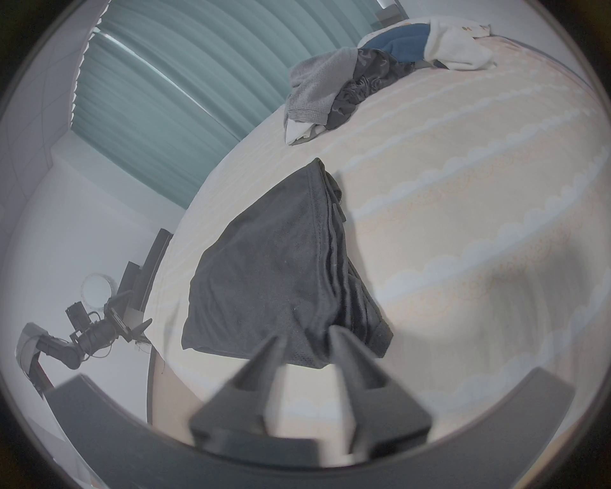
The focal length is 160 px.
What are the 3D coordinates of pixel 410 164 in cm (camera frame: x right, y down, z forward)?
(10.2, -7.8, 13.4)

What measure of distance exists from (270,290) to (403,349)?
12.5 cm

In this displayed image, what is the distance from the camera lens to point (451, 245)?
8.7 centimetres

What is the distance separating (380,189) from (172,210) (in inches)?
116.59

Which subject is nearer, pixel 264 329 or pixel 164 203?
pixel 264 329

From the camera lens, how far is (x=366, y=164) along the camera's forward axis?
0.170 metres

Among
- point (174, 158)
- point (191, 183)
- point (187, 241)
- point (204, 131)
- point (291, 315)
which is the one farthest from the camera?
point (191, 183)

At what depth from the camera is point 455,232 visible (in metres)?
0.088

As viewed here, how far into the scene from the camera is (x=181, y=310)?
32.0cm

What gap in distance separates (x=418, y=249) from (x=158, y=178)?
278.0 centimetres

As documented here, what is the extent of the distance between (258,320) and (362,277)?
0.362 ft

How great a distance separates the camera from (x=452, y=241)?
8.8 centimetres

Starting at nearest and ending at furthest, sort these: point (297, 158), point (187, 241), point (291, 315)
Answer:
point (291, 315) → point (297, 158) → point (187, 241)

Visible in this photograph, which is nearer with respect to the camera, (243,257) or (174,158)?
(243,257)

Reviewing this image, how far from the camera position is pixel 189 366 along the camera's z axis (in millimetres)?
203

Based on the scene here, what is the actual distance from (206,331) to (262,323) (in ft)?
0.419

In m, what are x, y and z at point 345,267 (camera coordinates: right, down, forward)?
(0.033, 0.018, 0.129)

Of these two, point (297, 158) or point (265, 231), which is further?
point (297, 158)

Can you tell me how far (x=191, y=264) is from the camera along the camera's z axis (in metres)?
0.409

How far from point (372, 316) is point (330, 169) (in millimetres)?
181

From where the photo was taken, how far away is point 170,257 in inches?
28.48

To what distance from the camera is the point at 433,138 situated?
12.7cm

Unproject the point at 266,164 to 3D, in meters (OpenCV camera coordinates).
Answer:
(-0.096, -0.200, 0.382)
